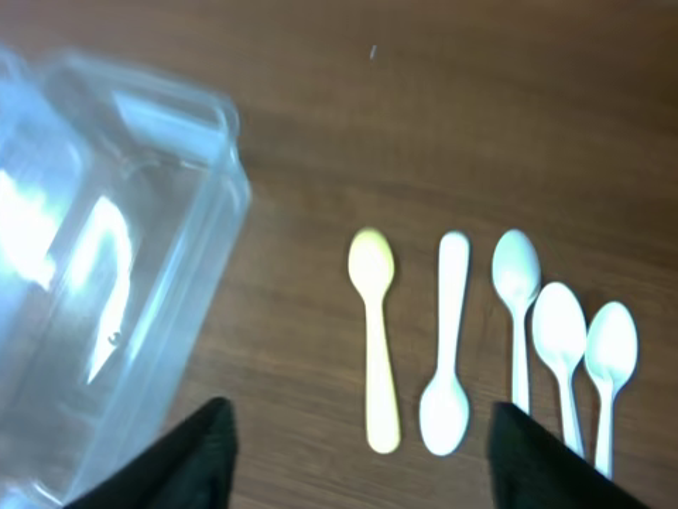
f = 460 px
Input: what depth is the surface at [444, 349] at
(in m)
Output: Maybe 0.33 m.
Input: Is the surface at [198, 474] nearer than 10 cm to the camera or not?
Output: Yes
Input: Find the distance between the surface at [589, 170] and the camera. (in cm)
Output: It's roughly 36 cm from the lens.
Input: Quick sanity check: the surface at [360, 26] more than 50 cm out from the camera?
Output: No
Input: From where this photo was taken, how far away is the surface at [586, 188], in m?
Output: Around 0.36 m.
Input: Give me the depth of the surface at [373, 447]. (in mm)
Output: About 314 mm.
